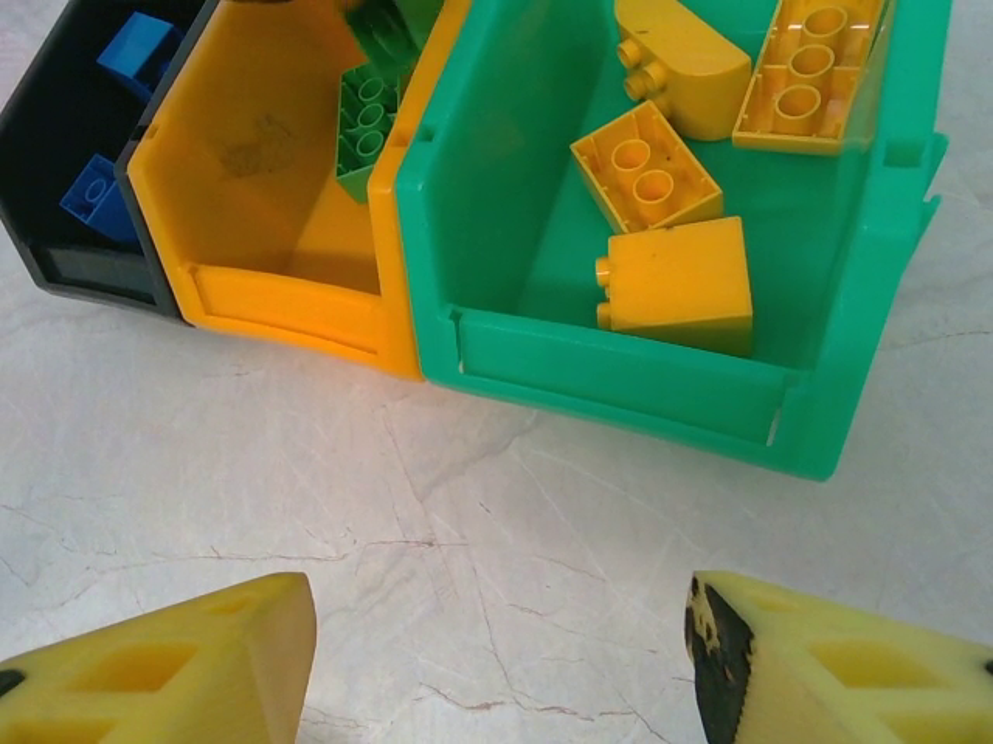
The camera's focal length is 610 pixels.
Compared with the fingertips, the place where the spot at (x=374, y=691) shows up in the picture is lower.
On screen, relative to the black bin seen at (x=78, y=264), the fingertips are lower.
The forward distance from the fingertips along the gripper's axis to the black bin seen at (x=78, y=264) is 21.5 centimetres.
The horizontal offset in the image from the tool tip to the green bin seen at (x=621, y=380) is 3.4 centimetres right.
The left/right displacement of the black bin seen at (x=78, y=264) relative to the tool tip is 20.0 centimetres left.
